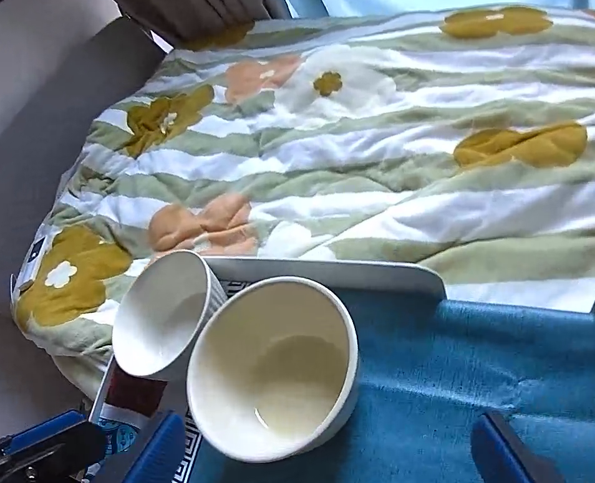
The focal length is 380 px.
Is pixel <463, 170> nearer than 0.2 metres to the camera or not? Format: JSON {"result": false}
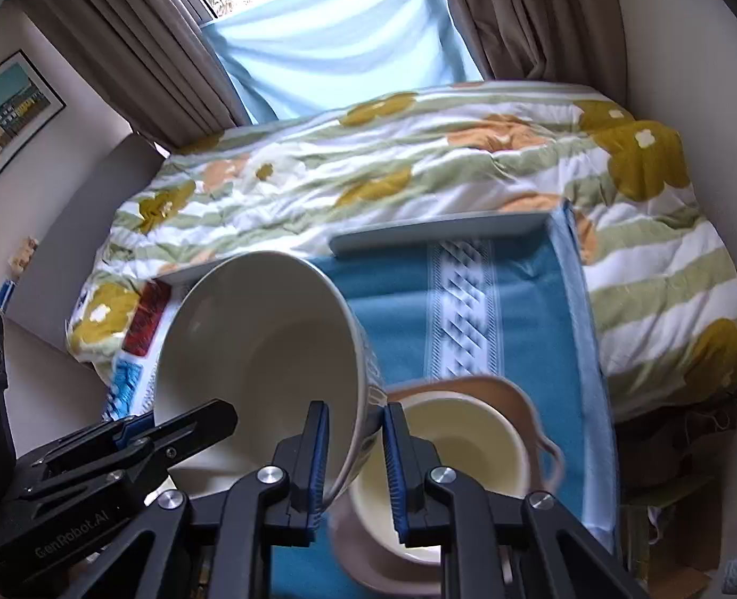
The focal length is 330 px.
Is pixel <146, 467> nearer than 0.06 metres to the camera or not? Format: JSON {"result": false}
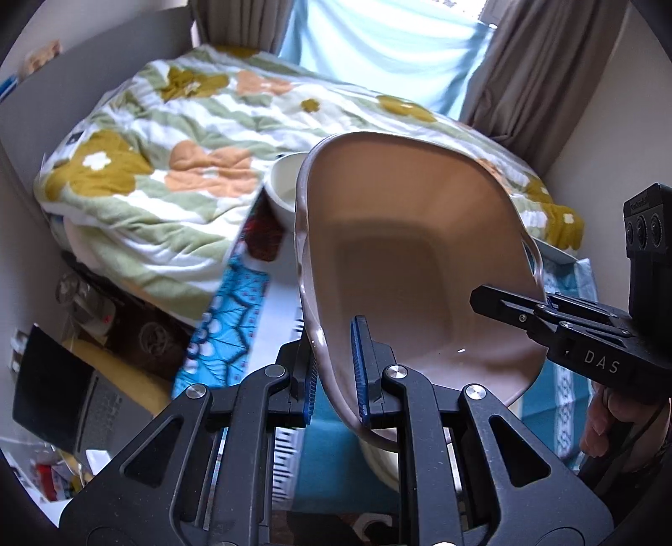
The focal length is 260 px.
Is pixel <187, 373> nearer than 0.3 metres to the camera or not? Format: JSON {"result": true}
